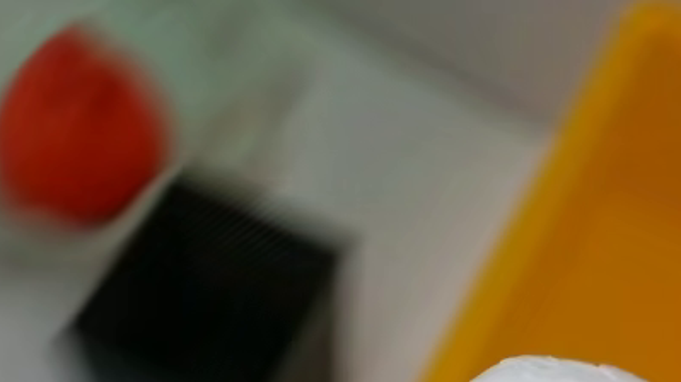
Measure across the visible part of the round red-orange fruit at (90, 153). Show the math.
Actual size ≈ 7.8 cm
Opposite edges: (14, 77), (133, 196)
Size in pixels = sqrt((133 - 14)^2 + (196 - 77)^2) = 168 px
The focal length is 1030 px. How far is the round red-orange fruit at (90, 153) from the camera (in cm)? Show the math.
Distance from the camera = focal length * actual size / size in pixels = 1030 * 7.8 / 168 = 47.8 cm
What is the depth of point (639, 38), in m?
0.431
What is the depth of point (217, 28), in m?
0.531
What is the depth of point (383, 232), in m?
0.488
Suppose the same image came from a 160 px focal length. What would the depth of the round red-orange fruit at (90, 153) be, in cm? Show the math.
Distance from the camera = focal length * actual size / size in pixels = 160 * 7.8 / 168 = 7.4 cm
